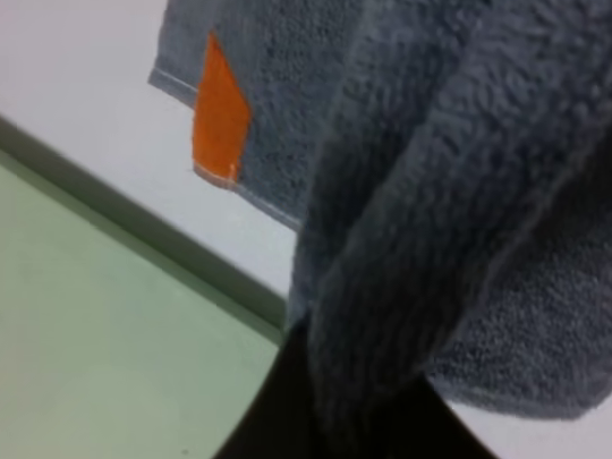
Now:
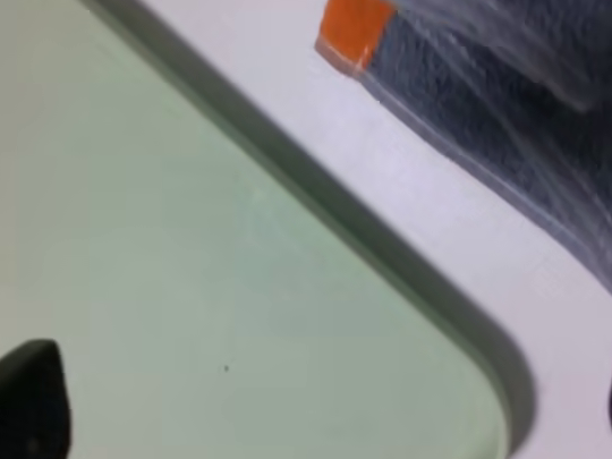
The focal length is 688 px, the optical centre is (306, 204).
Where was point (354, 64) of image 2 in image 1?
[226, 179]
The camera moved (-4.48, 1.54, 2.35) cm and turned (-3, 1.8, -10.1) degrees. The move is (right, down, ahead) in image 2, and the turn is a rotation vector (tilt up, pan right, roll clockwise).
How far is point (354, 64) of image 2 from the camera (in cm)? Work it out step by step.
In image 1: (226, 179)
Lens distortion: small
With the camera's turn undone = (226, 179) rotated by (3, -1.8, 10.1) degrees = (213, 127)
Parallax in x = 213 − 354 = -141 px
Pixels from centre = 213 − 306 = -93 px
Depth = (focal length × move right − pixels from centre × move ahead) ÷ parallax = (688 × (-4.48) − (-93) × 2.35) ÷ (-141) = (-3082.24 − (-218.55)) ÷ (-141) = -2863.69 ÷ (-141) = 20.3 cm
